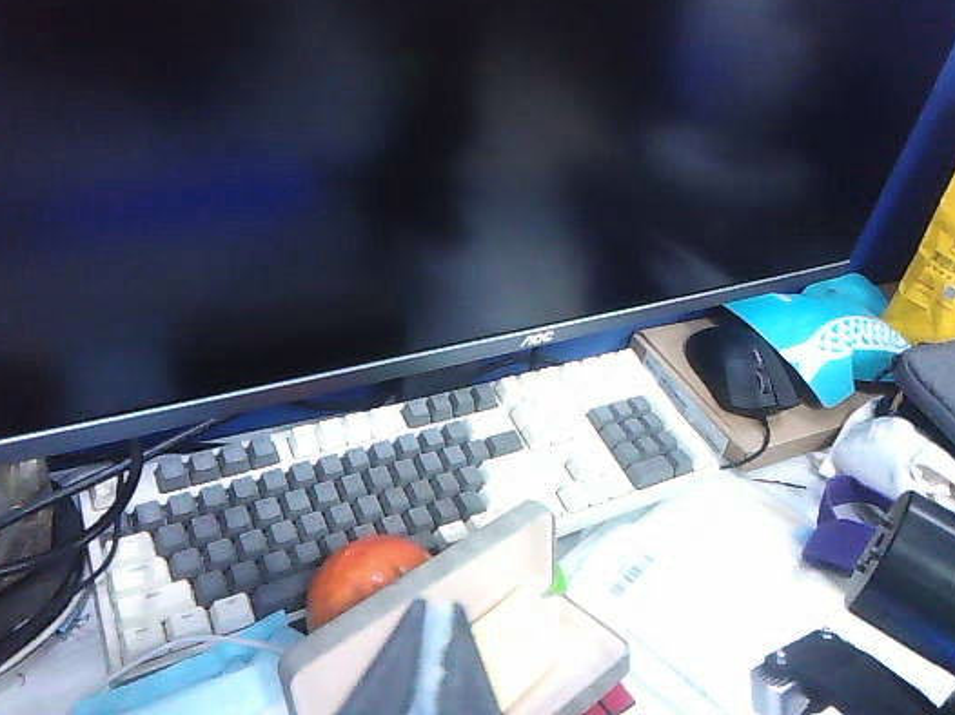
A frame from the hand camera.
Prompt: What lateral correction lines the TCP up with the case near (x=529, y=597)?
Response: 0.5 inches right, roughly.

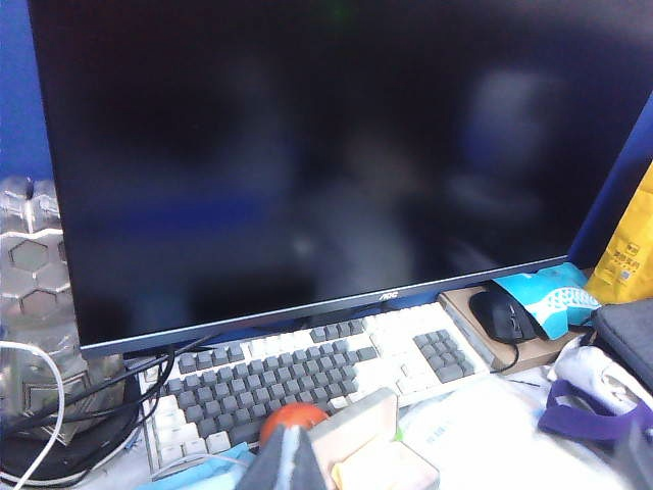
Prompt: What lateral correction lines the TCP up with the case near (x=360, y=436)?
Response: 1.2 inches right, roughly.

